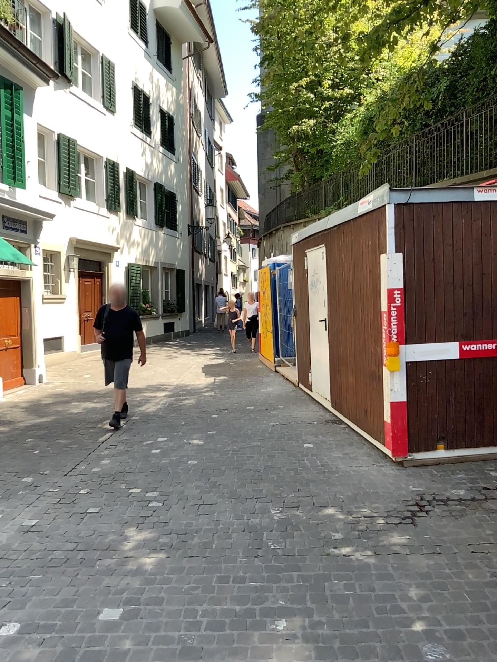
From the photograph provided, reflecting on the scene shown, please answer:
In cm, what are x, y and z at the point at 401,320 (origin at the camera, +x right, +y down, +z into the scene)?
(133, -7, 485)

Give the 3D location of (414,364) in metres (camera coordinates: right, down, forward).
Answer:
(1.45, 0.31, 4.87)

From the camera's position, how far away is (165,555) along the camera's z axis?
338 cm

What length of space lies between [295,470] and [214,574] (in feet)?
6.01

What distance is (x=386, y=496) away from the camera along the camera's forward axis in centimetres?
419

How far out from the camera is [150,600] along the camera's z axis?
2.90 metres

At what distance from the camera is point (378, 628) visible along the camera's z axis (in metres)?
2.59

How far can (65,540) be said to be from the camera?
144 inches

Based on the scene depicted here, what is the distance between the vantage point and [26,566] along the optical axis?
11.0 ft

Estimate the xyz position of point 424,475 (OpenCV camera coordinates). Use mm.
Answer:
(1457, 1223, 4598)

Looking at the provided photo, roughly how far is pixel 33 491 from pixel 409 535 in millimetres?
2993

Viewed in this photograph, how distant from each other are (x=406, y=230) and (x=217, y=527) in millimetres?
2961

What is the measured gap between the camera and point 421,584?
294 cm

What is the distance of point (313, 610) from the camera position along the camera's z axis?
2754 millimetres

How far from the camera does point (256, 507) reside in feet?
13.5
